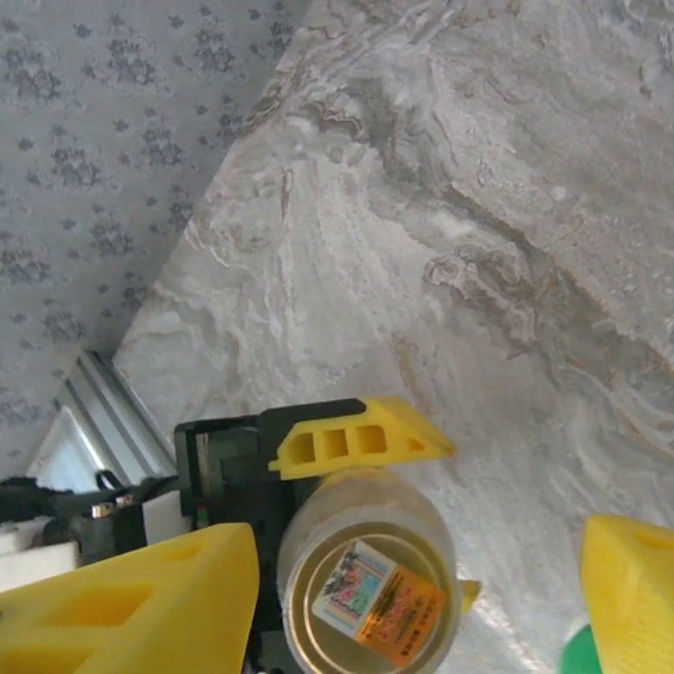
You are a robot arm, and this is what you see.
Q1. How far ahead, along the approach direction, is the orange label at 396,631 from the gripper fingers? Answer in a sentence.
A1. Projected onto the approach axis, the distance from the fingertips to the orange label at 396,631 comes to 0.012 m.

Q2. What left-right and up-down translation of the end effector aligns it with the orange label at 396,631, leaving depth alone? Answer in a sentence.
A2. The alignment correction needed for the orange label at 396,631 in the gripper's own frame is 0.004 m to the left and 0.038 m down.

